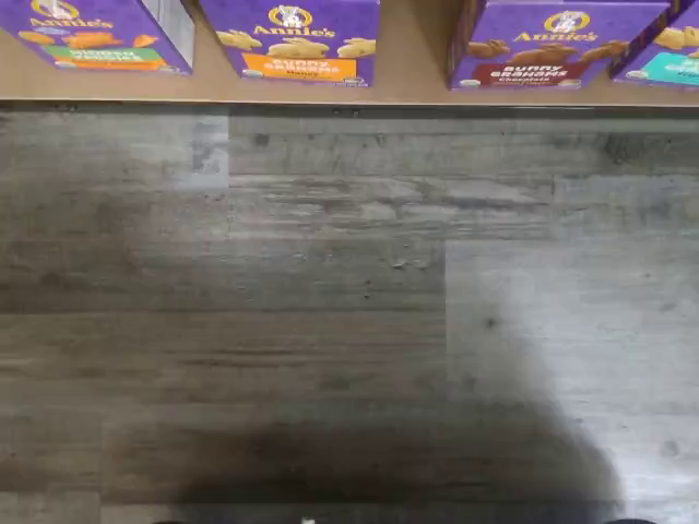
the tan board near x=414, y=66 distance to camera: 69 cm
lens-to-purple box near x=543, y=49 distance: 57 cm
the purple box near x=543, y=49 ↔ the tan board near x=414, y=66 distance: 16 cm
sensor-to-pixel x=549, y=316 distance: 75 cm
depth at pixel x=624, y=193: 76 cm
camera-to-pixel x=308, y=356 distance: 74 cm
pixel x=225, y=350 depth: 74 cm
